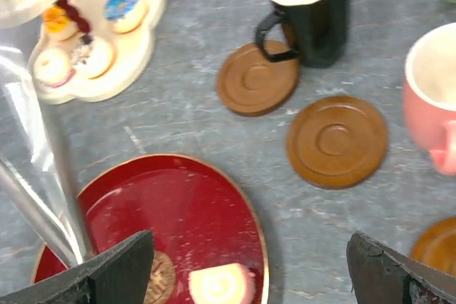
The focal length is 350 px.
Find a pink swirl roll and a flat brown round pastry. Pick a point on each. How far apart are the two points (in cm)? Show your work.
Pink swirl roll: at (222, 290), depth ≈ 33.1 cm
Flat brown round pastry: at (159, 281), depth ≈ 39.3 cm
Gap in the image plane ≈ 7.8 cm
Depth gap = 39.3 - 33.1 = 6.2 cm
Total distance = √(gap in the image plane² + depth gap²) = √(7.8² + 6.2²) = 10.0 cm
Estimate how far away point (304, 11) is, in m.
0.326
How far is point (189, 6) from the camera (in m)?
0.533
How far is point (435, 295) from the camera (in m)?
0.080
